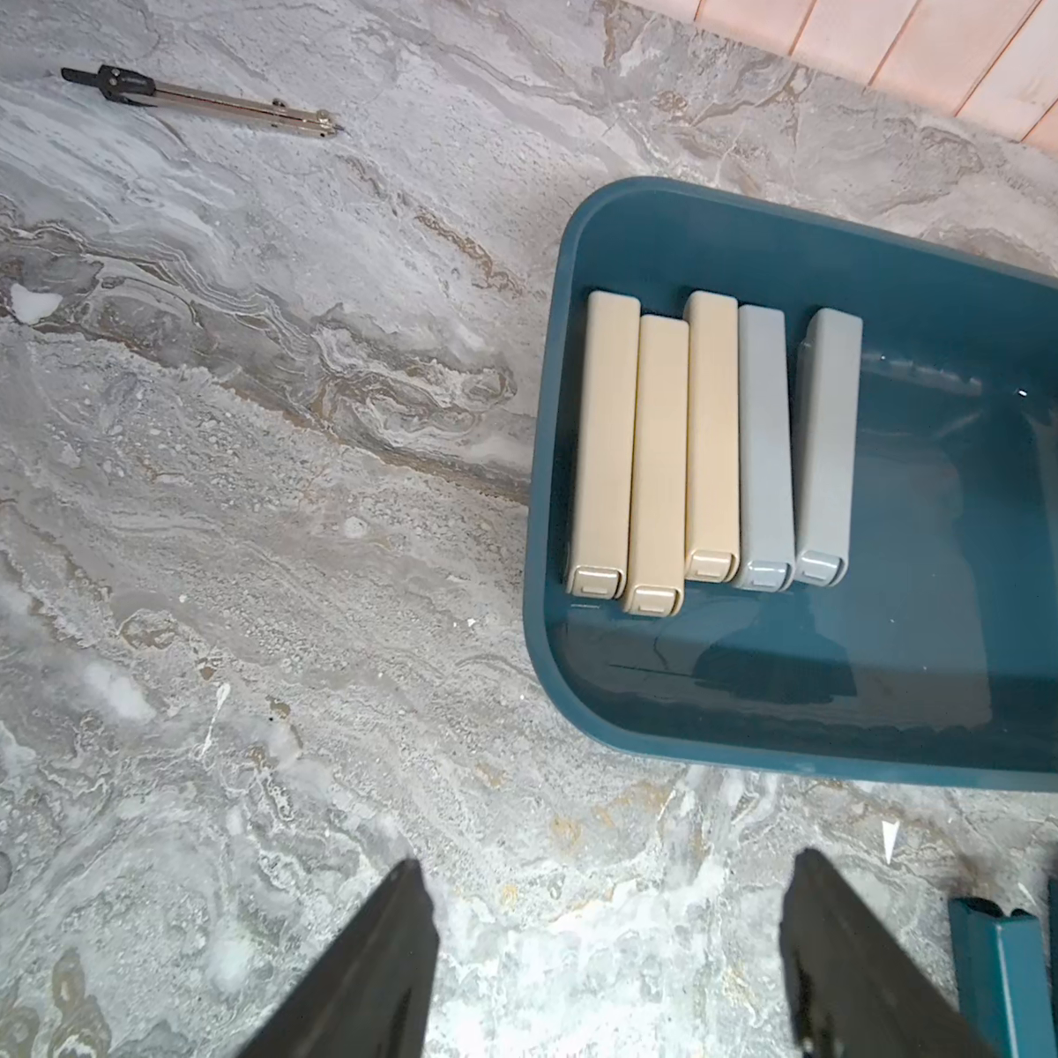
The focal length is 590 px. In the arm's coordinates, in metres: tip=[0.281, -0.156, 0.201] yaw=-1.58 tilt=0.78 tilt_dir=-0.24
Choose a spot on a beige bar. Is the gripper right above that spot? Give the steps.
Beige bar: pixel (663, 343)
Going straight down, the gripper lands at: (522, 775)
Offset right in the picture ≈ 0.059 m
Offset up in the picture ≈ 0.192 m
Picture right, in the arm's axes = (cos(yaw), sin(yaw)) = (cos(-1.58), sin(-1.58)) = (-0.009, -1.000)
Picture up, in the arm's axes = (-sin(yaw), cos(yaw)) = (1.000, -0.009)
Move = offset right * picture right + offset up * picture up = 0.059 * (-0.009, -1.000) + 0.192 * (1.000, -0.009) = (0.191, -0.061) m
New position = tip + move = (0.281, -0.156) + (0.191, -0.061) = (0.472, -0.217) m
Length of the move = sqrt(0.191^2 + (-0.061)^2) = 0.201 m
Lined up (within 0.02 m)? 0.201 >= 0.02, so no
